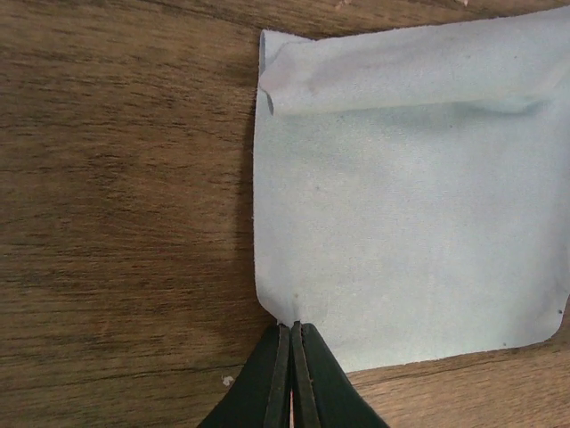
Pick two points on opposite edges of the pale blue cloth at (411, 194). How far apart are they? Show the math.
Actual size ≈ 10.2 cm
Edges: (411, 28), (411, 362)
Size in pixels = 362 - 28 = 334 px
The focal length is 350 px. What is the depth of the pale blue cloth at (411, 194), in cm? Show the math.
Depth = focal length · actual size / size in pixels = 350 · 10.2 / 334 = 10.7 cm
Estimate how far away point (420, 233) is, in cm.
10.7
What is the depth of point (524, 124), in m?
0.114
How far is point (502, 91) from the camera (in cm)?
10.4
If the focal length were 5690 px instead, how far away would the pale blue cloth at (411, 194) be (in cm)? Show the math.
Depth = focal length · actual size / size in pixels = 5690 · 10.2 / 334 = 173.8 cm
